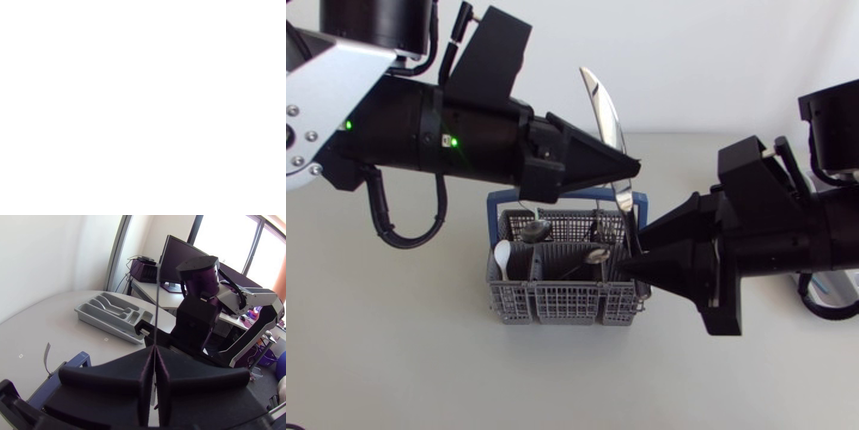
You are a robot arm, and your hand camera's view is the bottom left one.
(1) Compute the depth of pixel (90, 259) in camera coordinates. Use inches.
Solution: 37.3 in.
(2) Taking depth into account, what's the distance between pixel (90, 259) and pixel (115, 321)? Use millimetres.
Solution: 649 mm.
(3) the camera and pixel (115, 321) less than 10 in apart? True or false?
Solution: False.
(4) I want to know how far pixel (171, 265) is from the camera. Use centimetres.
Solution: 118.4 cm.
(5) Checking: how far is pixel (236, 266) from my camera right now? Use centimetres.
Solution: 171.4 cm.
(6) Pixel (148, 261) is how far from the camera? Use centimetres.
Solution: 132.2 cm.
